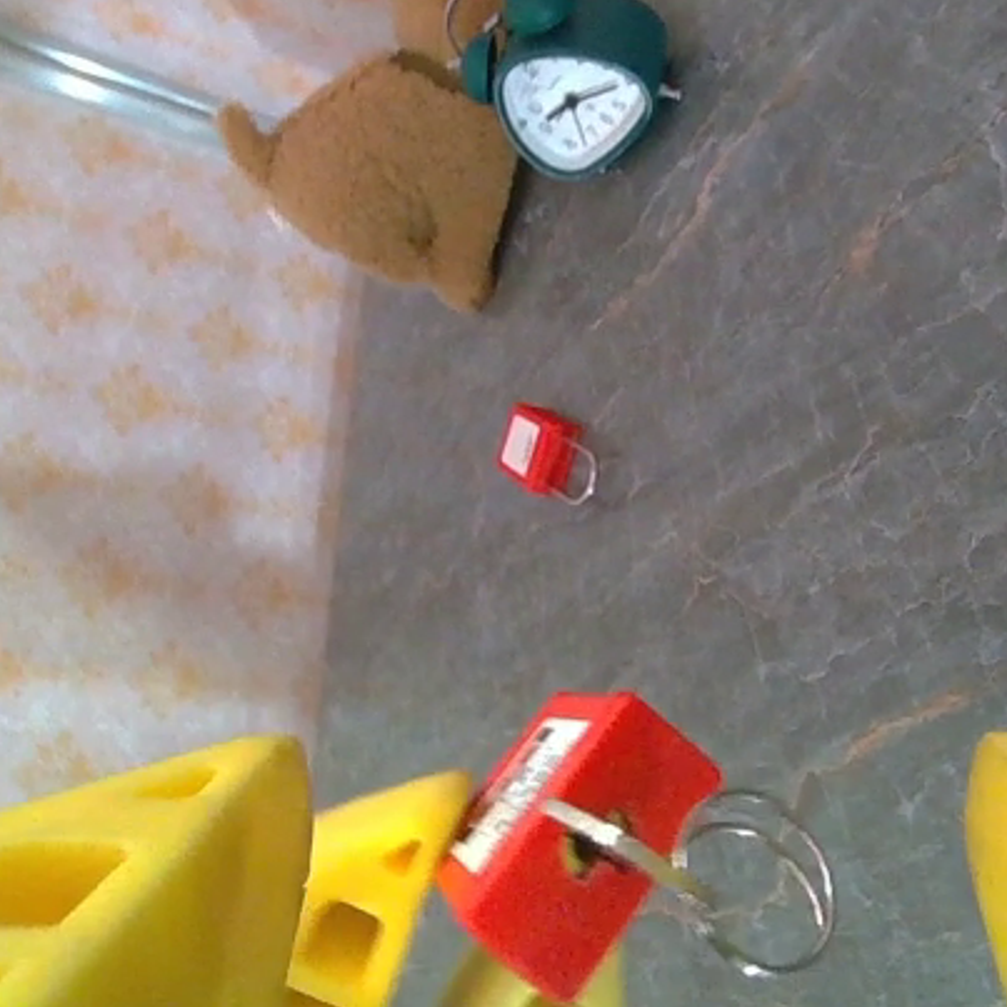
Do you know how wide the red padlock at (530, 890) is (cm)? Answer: 4
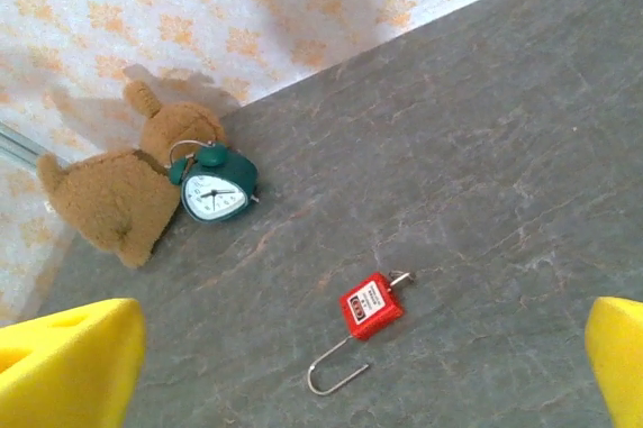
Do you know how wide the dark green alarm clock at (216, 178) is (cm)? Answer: 10
